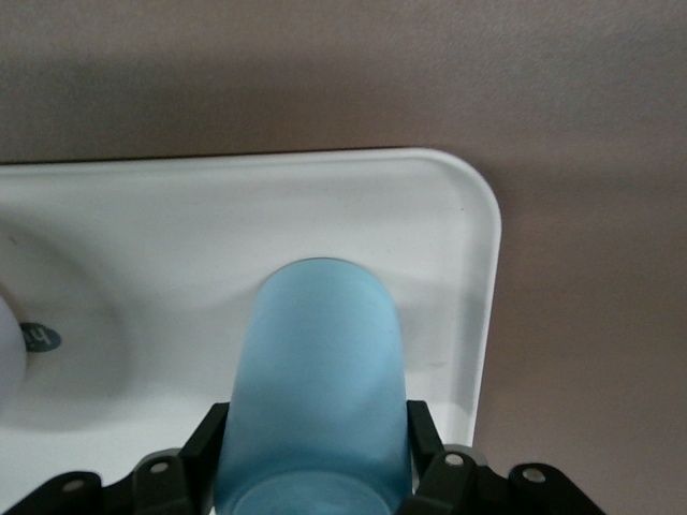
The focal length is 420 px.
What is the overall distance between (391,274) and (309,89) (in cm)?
8.1

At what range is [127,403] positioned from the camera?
0.678ft

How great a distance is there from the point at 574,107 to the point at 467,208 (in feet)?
0.175

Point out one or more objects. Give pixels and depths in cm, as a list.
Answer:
- blue cup (315, 387): 12.3 cm

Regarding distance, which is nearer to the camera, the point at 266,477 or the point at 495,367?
the point at 266,477

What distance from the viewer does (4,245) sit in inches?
6.62

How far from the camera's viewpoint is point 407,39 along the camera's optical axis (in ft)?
0.468

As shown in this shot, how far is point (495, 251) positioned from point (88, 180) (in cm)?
16.5

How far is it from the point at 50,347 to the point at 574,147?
24.1 cm

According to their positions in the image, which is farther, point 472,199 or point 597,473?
point 597,473

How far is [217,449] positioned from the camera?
137mm

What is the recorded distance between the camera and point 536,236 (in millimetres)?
177

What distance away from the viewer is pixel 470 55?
146 millimetres

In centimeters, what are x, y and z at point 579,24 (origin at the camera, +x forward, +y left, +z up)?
(14.2, -8.0, 8.2)

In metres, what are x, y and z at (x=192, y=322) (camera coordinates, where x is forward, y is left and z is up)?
(0.187, 0.070, -0.027)

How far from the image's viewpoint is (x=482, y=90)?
5.94 inches

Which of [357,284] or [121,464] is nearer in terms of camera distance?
[357,284]

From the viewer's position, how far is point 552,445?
23.4cm
